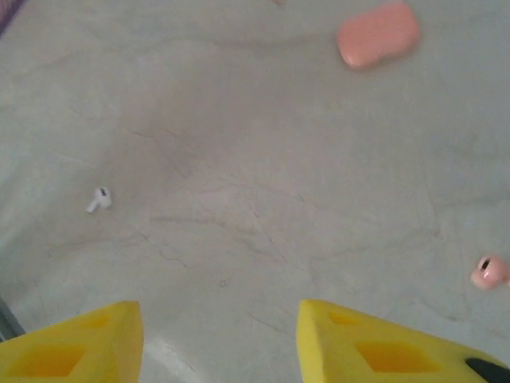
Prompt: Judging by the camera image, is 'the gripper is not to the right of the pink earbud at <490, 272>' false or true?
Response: true

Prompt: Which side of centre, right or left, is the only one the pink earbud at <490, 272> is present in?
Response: right

